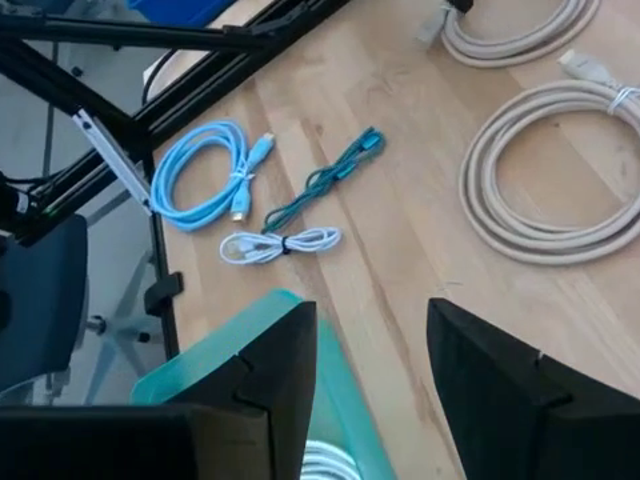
the teal tray located at (343, 426) ahead of fingertips along the gripper's axis (cm) = 16.8
the teal tray located at (343, 426) vertical displacement from end effector boresight, wrist camera (cm) = down 19.6
